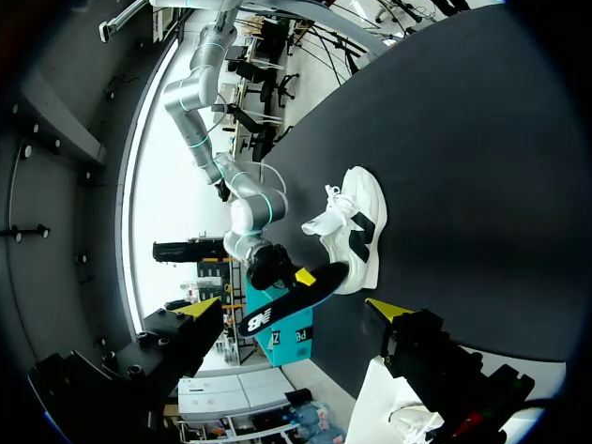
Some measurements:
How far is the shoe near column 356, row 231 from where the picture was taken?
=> roughly 395 mm
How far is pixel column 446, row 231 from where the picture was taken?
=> roughly 274 mm
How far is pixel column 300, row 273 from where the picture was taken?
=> roughly 411 mm
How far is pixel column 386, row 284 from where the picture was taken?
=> roughly 392 mm
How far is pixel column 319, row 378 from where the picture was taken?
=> roughly 1839 mm
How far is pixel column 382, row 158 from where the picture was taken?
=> roughly 411 mm
